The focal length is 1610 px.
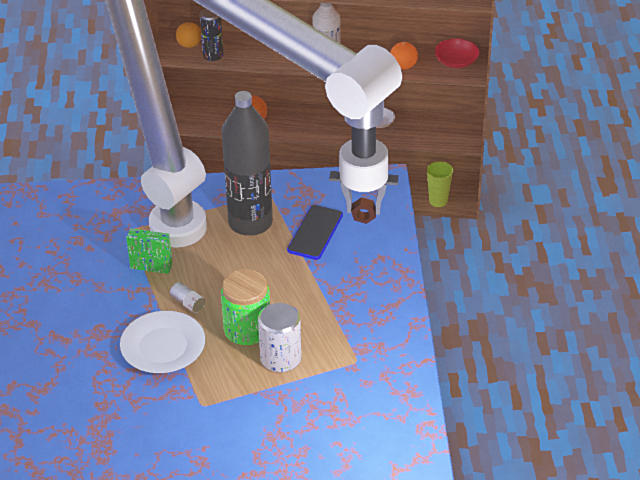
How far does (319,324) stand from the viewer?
295.7 centimetres

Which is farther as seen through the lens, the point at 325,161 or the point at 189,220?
the point at 325,161

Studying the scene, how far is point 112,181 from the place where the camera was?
3.256 meters

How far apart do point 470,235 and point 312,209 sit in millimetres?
1148

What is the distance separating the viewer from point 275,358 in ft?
9.325

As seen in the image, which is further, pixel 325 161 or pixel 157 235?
pixel 325 161

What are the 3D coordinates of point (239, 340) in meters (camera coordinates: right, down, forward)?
(-0.146, 0.182, 2.908)

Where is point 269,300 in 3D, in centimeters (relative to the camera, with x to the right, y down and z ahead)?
(-9.1, 10.9, 288.9)

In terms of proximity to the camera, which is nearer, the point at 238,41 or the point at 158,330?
the point at 158,330

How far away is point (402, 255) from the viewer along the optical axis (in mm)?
3087

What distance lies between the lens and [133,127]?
15.059 ft

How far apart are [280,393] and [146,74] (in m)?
0.620

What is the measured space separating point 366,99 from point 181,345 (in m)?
0.668

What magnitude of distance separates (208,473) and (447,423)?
117.4cm

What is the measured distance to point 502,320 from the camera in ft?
13.178

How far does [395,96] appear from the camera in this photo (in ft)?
13.906

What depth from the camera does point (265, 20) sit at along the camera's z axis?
8.490 ft
